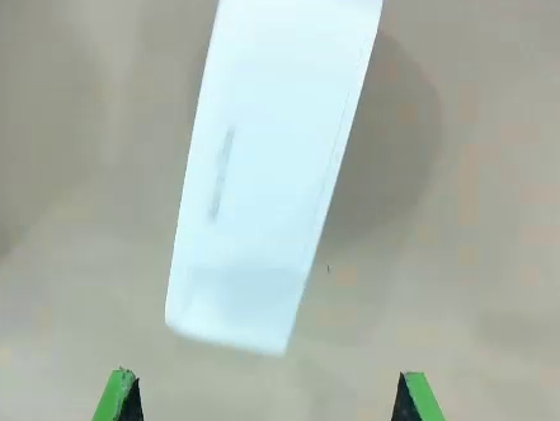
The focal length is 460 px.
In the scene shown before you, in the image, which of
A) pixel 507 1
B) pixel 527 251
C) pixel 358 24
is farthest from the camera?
pixel 527 251

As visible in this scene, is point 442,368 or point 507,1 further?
point 442,368

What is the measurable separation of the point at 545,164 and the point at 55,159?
0.246 m

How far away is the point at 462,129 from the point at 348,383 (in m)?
0.150

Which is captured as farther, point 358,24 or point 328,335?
point 328,335

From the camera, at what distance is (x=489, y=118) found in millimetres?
193

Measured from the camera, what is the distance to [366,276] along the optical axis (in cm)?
22.4

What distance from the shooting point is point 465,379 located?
0.238 metres

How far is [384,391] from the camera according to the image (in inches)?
9.67

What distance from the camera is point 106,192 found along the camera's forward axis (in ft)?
0.738

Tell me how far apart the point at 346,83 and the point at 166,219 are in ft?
0.427

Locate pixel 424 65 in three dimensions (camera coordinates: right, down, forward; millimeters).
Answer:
(64, -64, 189)

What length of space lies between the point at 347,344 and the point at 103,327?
142 millimetres

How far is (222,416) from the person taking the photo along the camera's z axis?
266 mm

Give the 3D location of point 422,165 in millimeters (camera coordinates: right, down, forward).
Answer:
(65, -21, 204)

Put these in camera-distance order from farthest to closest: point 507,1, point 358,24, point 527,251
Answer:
point 527,251 > point 507,1 > point 358,24

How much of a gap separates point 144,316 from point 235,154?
0.148 metres

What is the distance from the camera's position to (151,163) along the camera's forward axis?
0.714ft

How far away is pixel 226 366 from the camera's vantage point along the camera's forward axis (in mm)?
252

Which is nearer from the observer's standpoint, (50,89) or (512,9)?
(512,9)

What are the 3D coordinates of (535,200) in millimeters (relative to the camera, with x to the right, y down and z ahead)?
(125, -7, 201)

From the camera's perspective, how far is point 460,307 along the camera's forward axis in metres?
0.223

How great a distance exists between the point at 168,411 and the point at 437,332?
0.174 m
